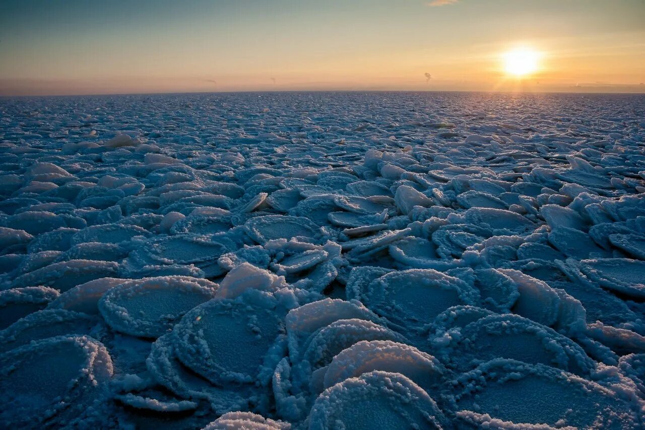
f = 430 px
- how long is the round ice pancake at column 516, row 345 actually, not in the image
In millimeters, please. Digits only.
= 470
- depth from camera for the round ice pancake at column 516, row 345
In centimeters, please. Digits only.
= 142
